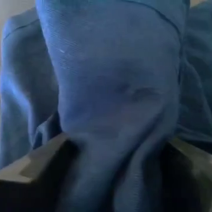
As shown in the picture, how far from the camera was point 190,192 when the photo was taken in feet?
0.247

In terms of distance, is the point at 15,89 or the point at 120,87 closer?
the point at 120,87

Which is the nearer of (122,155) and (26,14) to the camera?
(122,155)

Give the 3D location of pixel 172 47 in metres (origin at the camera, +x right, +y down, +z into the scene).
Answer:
(0.034, -0.031, 0.101)

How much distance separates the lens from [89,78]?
9.1 cm

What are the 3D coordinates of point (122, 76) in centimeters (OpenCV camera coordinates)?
(0.8, -1.4, 9.3)

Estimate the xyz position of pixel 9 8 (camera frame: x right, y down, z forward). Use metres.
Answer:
(-0.077, -0.077, 0.148)

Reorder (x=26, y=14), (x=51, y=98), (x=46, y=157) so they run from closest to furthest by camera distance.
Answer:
(x=46, y=157) < (x=51, y=98) < (x=26, y=14)

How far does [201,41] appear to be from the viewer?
0.142 meters

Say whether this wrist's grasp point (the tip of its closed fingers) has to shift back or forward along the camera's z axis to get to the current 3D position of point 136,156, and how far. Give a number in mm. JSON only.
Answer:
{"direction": "back", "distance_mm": 24}

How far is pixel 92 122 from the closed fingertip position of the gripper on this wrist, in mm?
25

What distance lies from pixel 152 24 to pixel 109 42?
0.025 metres

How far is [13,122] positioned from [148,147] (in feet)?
0.262

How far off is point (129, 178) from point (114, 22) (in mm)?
74

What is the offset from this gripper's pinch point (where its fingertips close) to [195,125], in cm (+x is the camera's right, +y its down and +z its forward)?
(4.8, -0.8, 0.7)

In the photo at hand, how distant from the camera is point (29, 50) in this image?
0.430ft

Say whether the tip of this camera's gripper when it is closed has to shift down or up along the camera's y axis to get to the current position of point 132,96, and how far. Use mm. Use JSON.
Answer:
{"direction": "up", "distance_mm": 25}

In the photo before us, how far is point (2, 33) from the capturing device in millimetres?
135

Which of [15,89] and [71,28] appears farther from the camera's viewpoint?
[15,89]

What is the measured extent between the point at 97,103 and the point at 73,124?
16 millimetres

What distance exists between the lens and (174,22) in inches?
4.12

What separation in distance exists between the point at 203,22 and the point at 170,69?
0.270ft

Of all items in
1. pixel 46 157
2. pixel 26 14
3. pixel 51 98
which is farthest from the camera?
pixel 26 14

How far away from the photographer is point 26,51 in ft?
0.428

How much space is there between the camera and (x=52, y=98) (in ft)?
0.391

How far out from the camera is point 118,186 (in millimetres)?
85
